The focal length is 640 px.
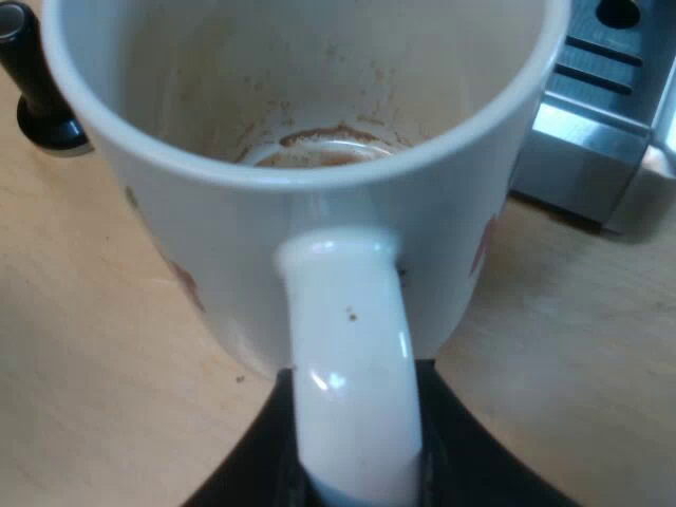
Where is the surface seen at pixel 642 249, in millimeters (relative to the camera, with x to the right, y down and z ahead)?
(136, -7, 299)

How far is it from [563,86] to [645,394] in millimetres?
133

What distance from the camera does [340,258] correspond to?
9.0cm

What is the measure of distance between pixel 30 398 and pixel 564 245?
0.249 metres

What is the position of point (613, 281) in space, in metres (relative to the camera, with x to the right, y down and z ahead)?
(0.120, 0.007, 0.293)

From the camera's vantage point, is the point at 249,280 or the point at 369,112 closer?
the point at 249,280

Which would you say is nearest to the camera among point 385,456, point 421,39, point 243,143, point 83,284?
point 385,456

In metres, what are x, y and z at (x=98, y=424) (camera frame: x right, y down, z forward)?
(-0.106, 0.068, 0.277)

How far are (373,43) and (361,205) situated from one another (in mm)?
76

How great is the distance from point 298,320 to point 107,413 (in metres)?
0.222

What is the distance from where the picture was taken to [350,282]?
87mm

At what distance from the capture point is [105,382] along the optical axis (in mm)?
284

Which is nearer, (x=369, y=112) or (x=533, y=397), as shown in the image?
(x=369, y=112)

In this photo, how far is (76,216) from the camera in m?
0.320

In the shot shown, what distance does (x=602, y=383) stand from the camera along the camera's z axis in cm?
27.5

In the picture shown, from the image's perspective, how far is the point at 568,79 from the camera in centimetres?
26.9

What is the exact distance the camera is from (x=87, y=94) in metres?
0.092

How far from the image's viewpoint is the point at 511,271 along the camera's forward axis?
298mm

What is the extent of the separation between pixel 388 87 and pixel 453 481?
0.361ft

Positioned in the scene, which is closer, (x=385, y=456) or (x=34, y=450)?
(x=385, y=456)

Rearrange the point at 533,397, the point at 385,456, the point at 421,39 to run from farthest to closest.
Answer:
the point at 533,397 → the point at 421,39 → the point at 385,456

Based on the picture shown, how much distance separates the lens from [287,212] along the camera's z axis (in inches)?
3.44

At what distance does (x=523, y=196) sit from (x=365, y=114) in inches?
6.47
